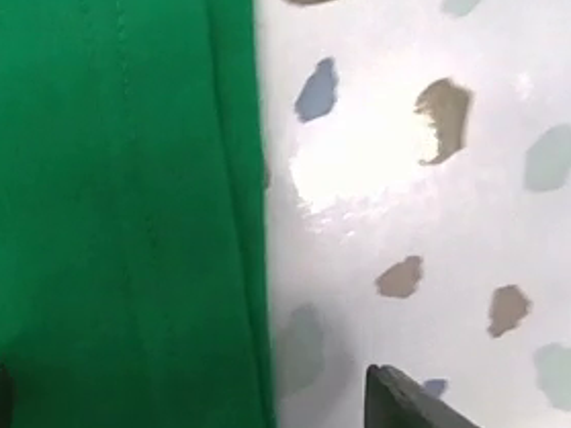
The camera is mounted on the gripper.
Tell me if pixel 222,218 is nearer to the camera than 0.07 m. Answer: no
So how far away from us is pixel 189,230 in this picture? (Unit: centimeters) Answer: About 14.7 cm from the camera.
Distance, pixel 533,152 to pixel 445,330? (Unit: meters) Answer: 0.039 m or so.
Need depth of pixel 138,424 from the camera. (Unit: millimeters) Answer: About 153 mm.
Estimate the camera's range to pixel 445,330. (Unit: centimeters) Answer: It's about 16.4 cm away.
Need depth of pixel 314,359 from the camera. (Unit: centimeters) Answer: Estimated at 16.0 cm.
